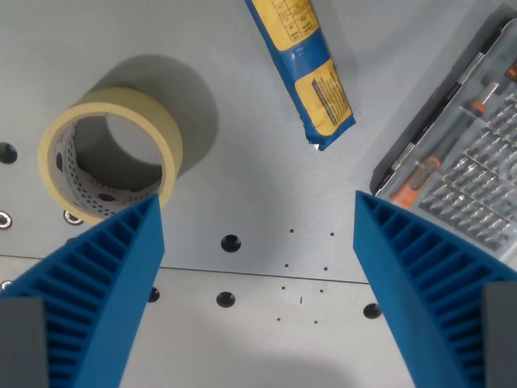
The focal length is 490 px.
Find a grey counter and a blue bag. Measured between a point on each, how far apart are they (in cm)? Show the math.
Grey counter: pixel (242, 194), depth ≈ 41.0 cm
Blue bag: pixel (300, 69), depth ≈ 33.9 cm
Difference across the image ≈ 9.6 cm
Depth difference = 41.0 - 33.9 = 7.1 cm
Distance = √(difference across the image² + depth difference²) = √(9.6² + 7.1²) = 11.9 cm
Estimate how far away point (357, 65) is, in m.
0.365
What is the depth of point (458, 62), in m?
0.367
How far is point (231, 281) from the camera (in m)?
0.446
